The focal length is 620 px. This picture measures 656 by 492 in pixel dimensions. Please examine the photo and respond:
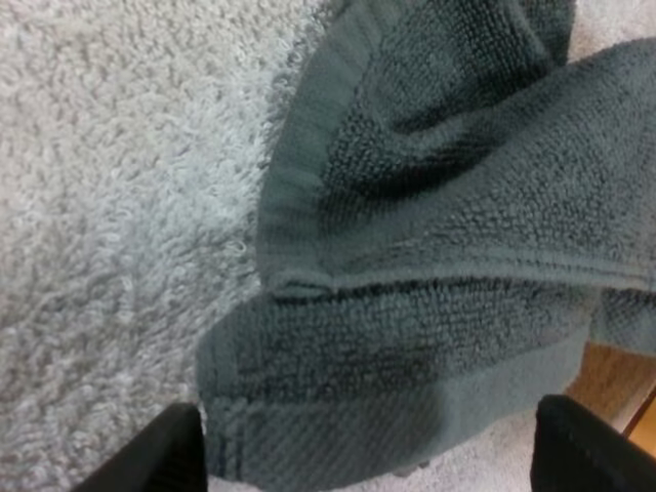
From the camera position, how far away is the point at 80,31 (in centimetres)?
11.5

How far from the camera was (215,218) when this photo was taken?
0.461ft

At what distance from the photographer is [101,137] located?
121 mm

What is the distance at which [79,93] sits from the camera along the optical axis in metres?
0.116

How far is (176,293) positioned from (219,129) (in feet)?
0.123

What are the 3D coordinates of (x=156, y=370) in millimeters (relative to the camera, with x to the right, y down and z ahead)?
(-40, 24, 135)

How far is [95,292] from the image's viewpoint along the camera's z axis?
0.124 meters

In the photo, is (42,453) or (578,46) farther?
(578,46)

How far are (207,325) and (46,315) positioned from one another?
0.036m

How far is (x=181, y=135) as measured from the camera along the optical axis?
0.132 meters

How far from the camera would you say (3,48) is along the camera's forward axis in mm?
107

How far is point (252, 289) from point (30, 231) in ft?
0.171

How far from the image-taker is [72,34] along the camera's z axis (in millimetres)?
114

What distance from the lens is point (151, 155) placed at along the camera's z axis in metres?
0.128

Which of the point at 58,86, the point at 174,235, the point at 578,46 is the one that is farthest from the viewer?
the point at 578,46

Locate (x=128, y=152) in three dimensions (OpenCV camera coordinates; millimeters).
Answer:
(-42, -21, 125)

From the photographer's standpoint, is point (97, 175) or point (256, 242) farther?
point (256, 242)

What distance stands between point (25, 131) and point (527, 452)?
236mm

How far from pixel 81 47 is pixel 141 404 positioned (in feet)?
0.238

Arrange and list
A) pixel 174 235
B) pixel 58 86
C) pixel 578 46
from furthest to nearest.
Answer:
pixel 578 46 > pixel 174 235 > pixel 58 86

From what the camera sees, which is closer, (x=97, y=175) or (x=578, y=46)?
(x=97, y=175)

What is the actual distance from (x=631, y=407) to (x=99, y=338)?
32.2 centimetres

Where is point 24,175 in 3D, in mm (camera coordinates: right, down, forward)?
(-56, -15, 111)
